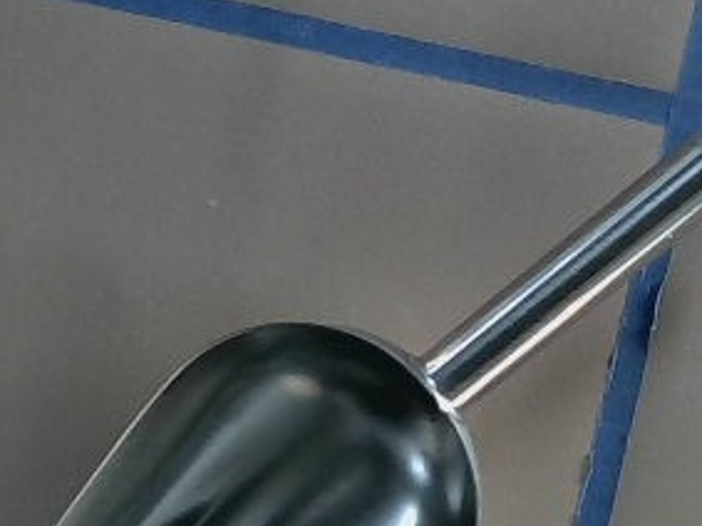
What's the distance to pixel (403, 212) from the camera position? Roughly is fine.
35 cm
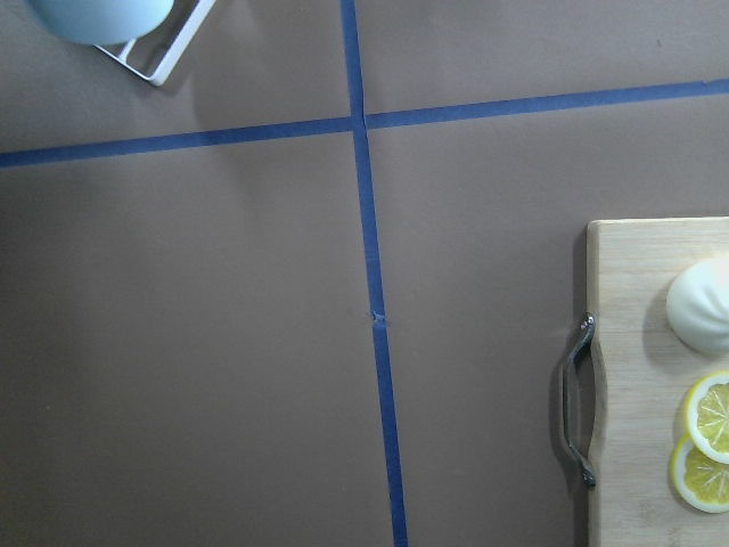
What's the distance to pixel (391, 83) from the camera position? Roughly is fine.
36 cm
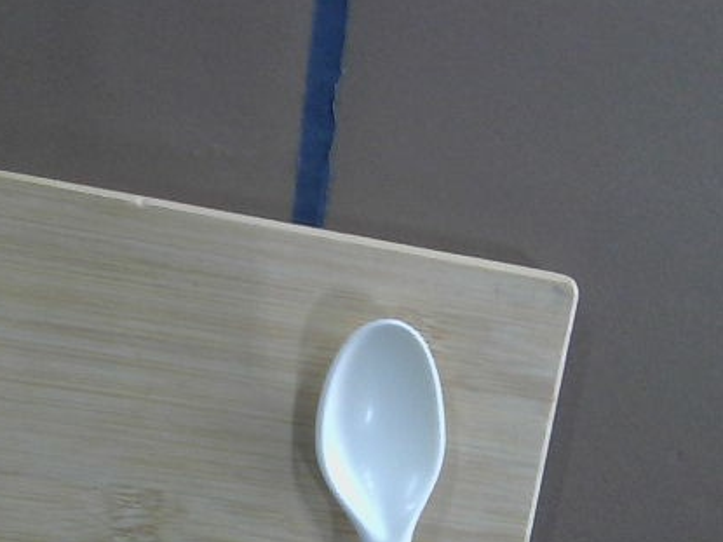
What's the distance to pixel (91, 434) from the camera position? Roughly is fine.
20 cm
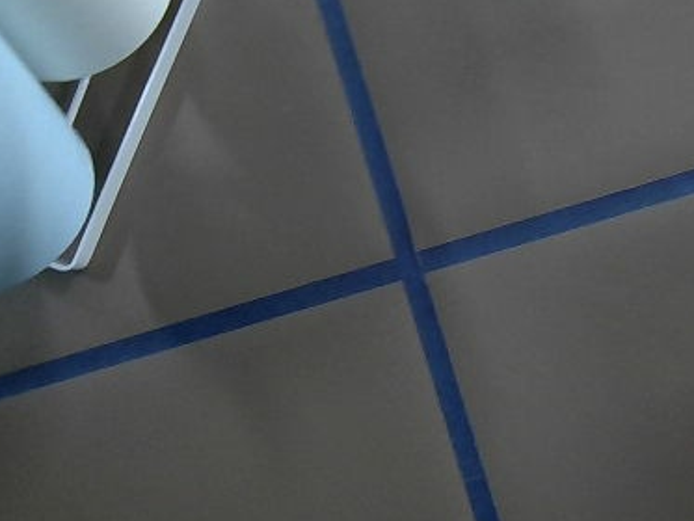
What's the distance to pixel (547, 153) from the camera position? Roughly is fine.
36 cm
